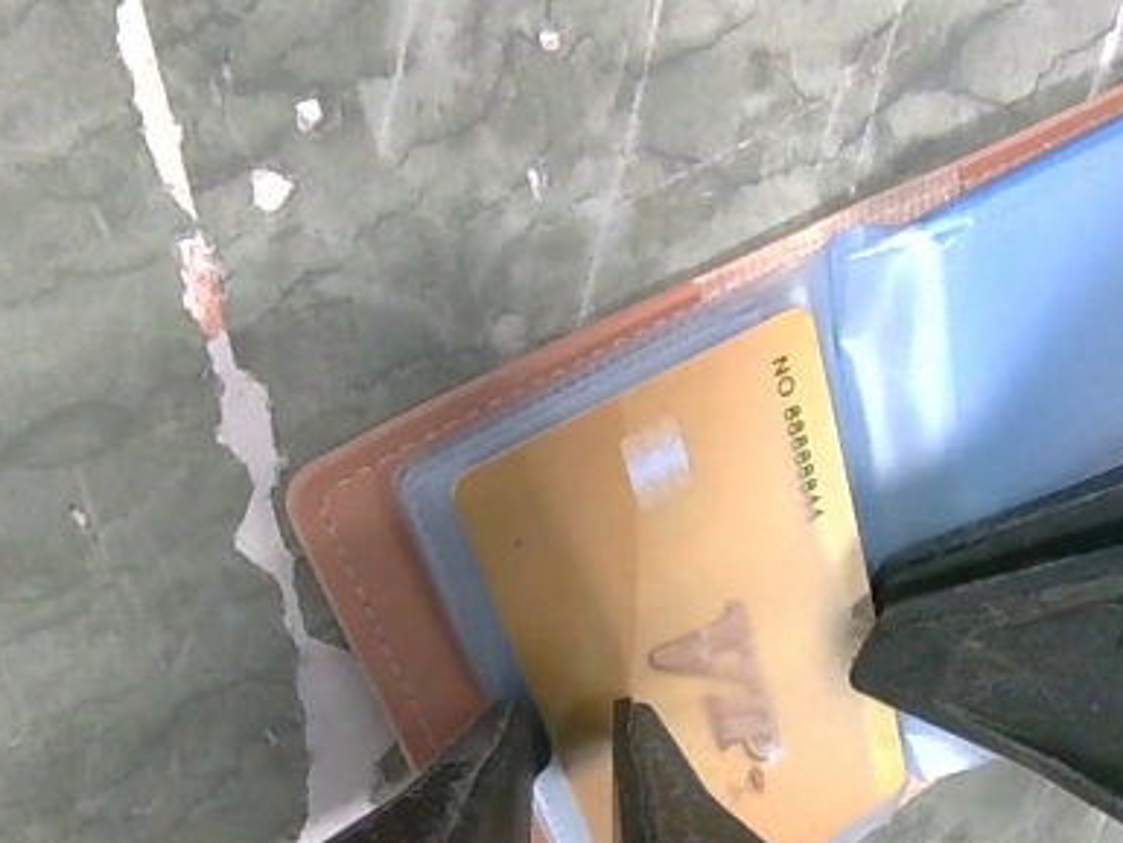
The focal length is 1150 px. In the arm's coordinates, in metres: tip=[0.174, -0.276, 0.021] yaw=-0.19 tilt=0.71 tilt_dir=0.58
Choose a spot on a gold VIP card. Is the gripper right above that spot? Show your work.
Gold VIP card: pixel (666, 541)
Going straight down, the gripper lands at: (597, 711)
Offset right in the picture ≈ 0.010 m
Offset up in the picture ≈ 0.023 m
Picture right, in the arm's axes = (cos(yaw), sin(yaw)) = (cos(-0.19), sin(-0.19)) = (0.982, -0.189)
Picture up, in the arm's axes = (-sin(yaw), cos(yaw)) = (0.189, 0.982)
Move = offset right * picture right + offset up * picture up = 0.010 * (0.982, -0.189) + 0.023 * (0.189, 0.982) = (0.014, 0.021) m
New position = tip + move = (0.174, -0.276) + (0.014, 0.021) = (0.188, -0.255) m
Length of the move = sqrt(0.014^2 + 0.021^2) = 0.025 m
Lined up (within 0.02 m)? 0.025 >= 0.02, so no
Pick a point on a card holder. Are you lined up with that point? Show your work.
Card holder: pixel (882, 263)
Going straight down, the gripper lands at: (597, 711)
Offset right in the picture ≈ 0.046 m
Offset up in the picture ≈ 0.056 m
Picture right, in the arm's axes = (cos(yaw), sin(yaw)) = (cos(-0.19), sin(-0.19)) = (0.982, -0.189)
Picture up, in the arm's axes = (-sin(yaw), cos(yaw)) = (0.189, 0.982)
Move = offset right * picture right + offset up * picture up = 0.046 * (0.982, -0.189) + 0.056 * (0.189, 0.982) = (0.056, 0.046) m
New position = tip + move = (0.174, -0.276) + (0.056, 0.046) = (0.230, -0.230) m
Length of the move = sqrt(0.056^2 + 0.046^2) = 0.072 m
Lined up (within 0.02 m)? 0.072 >= 0.02, so no
